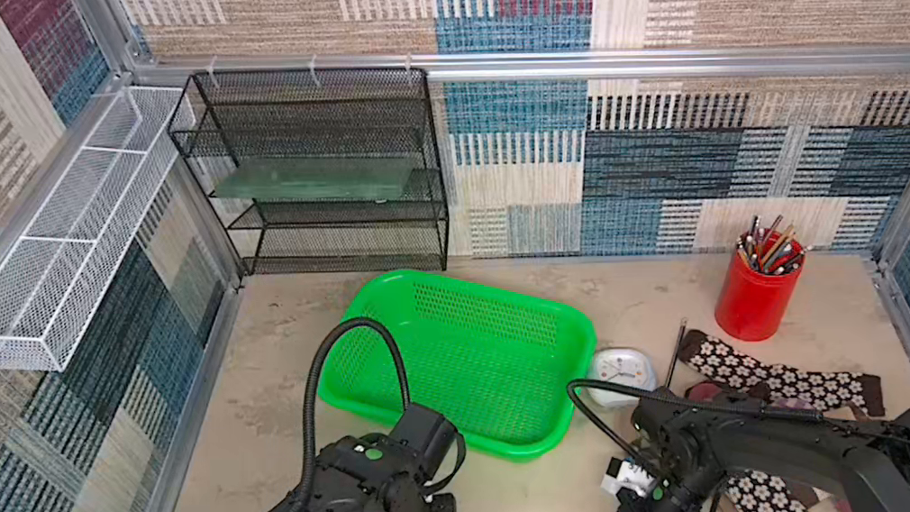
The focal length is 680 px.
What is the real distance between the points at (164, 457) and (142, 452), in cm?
6.1
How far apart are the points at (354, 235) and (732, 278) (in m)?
0.648
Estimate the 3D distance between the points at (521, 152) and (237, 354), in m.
0.565
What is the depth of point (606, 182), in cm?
115.4
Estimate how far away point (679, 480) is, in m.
0.790
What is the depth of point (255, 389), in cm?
106.6
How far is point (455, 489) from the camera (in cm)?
95.3
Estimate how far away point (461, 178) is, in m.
1.133
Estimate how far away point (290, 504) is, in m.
0.532
